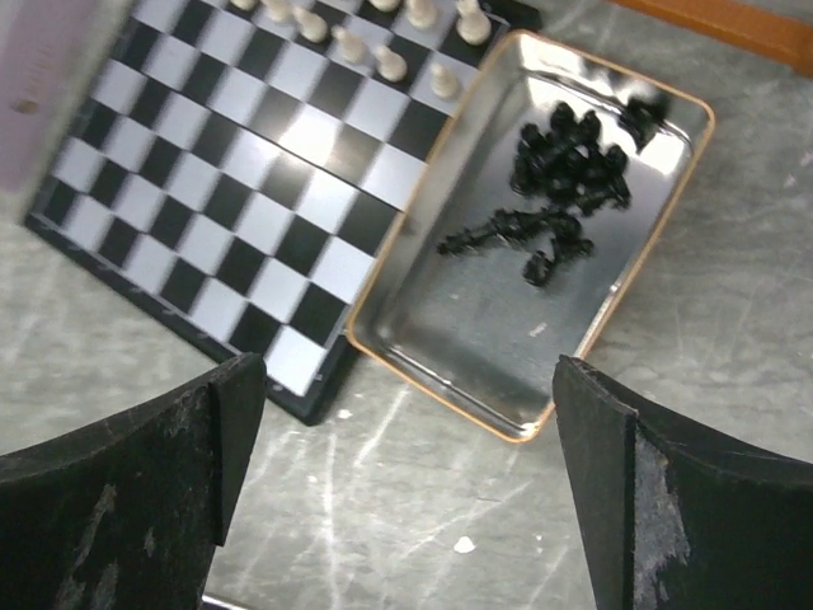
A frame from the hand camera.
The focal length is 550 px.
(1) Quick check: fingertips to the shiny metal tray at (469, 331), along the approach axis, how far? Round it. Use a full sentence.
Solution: The forward distance from the fingertips along the approach axis to the shiny metal tray is 12 centimetres.
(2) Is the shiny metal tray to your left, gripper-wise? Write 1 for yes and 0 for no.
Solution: 0
